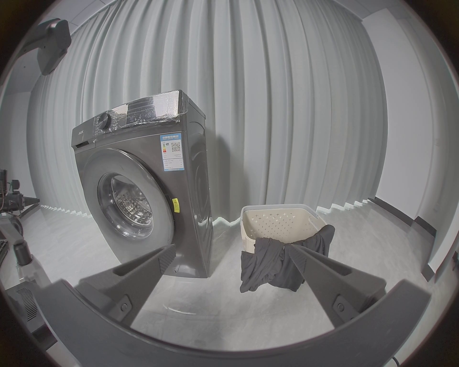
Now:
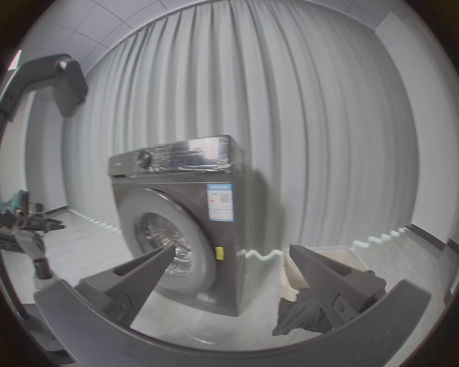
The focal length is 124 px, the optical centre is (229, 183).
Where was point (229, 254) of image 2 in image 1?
[185, 204]
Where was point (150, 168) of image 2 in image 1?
[110, 129]
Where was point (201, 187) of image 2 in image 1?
[155, 139]
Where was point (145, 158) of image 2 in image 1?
[105, 120]
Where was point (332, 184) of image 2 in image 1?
[294, 152]
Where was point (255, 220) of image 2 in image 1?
[219, 186]
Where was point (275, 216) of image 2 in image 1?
[238, 182]
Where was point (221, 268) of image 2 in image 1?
[178, 221]
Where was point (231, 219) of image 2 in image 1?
[182, 168]
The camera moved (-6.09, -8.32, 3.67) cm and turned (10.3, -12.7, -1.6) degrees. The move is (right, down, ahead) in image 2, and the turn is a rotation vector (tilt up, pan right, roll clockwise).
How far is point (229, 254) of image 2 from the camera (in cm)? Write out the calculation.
In image 1: (185, 204)
Lens distortion: too large to triangulate
Estimated depth ≈ 36.8 cm
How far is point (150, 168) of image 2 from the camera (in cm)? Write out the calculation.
In image 1: (110, 129)
Lens distortion: too large to triangulate
Estimated depth ≈ 36.5 cm
